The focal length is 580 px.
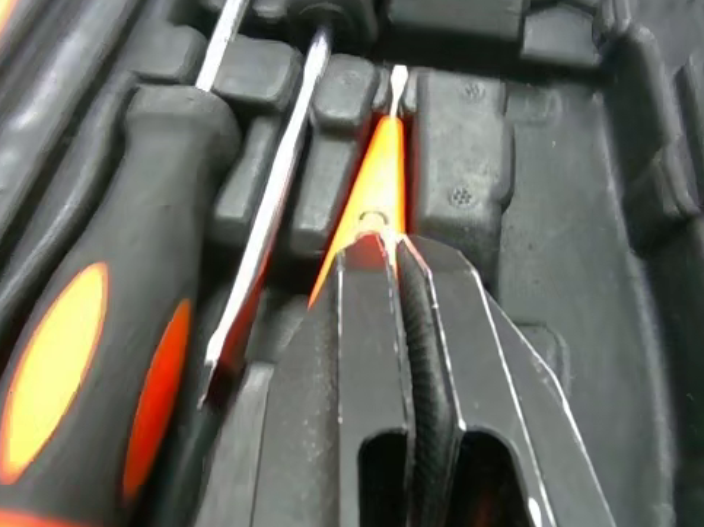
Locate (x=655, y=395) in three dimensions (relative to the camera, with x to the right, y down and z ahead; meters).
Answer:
(0.056, 0.024, 0.104)

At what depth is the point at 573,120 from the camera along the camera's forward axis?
5.64 inches

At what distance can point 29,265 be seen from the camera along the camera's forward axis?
99 millimetres

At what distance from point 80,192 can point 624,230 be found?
0.111 m

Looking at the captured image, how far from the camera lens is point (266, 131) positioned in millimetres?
124

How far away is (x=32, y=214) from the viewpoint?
10.6 centimetres

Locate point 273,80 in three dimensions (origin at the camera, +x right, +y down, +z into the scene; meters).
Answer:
(-0.017, -0.040, 0.128)

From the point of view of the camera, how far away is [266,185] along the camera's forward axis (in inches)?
4.59

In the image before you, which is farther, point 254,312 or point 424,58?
point 424,58

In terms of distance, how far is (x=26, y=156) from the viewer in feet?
0.359

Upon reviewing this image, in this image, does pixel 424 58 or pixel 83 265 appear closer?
pixel 83 265

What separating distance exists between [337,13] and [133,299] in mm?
89

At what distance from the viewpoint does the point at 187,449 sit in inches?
3.53

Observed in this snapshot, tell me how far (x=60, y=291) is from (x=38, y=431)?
2.4 centimetres

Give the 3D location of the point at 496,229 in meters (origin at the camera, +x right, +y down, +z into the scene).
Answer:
(0.027, -0.007, 0.108)

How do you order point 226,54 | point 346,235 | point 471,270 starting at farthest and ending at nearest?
1. point 226,54
2. point 346,235
3. point 471,270

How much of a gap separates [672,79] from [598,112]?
0.72 inches

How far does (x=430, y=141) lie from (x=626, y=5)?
0.249ft

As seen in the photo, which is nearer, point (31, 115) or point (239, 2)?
point (31, 115)

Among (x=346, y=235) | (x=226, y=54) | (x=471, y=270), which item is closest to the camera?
(x=471, y=270)

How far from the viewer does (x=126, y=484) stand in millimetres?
80

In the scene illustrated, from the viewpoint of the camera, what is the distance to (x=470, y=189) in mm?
111
